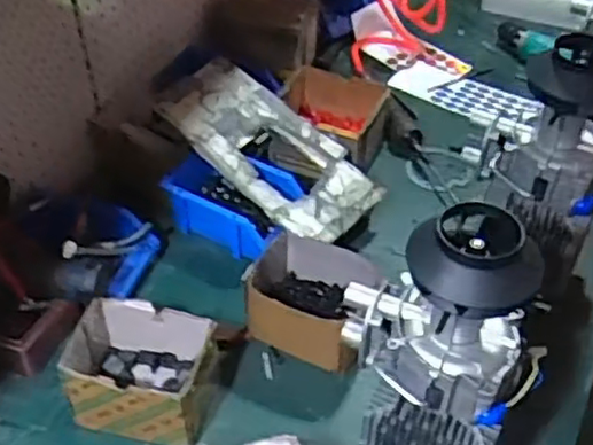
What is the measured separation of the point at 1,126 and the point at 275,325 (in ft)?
1.37

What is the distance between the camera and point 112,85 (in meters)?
1.12

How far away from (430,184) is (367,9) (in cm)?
42.0

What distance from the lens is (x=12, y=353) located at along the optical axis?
88.7 cm

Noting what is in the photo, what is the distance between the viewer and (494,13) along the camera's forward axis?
152.0 cm

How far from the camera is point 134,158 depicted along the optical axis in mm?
1153

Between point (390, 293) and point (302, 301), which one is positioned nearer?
point (390, 293)

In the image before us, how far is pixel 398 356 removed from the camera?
0.68m

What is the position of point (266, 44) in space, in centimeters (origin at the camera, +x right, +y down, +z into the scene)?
(-4.9, -29.4, 127.8)

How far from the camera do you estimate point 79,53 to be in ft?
3.45

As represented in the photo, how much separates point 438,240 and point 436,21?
906mm

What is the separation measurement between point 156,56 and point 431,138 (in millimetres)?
449

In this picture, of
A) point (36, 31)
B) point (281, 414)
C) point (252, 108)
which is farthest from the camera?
point (252, 108)

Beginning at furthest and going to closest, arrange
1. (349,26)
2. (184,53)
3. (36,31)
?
(349,26), (184,53), (36,31)

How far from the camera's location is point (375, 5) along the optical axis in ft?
4.60

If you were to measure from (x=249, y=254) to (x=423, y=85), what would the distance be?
1.770 ft

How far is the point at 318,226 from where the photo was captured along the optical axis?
3.333ft

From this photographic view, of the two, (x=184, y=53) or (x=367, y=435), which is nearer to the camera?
(x=367, y=435)

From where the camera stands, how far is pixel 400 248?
1082 mm

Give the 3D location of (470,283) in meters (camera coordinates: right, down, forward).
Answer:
(0.132, 0.046, 0.585)

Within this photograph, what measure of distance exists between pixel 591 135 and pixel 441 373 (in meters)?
0.39

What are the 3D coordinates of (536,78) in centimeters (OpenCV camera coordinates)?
(25.1, -15.1, 80.8)

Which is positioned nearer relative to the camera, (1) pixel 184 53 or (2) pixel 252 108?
(2) pixel 252 108
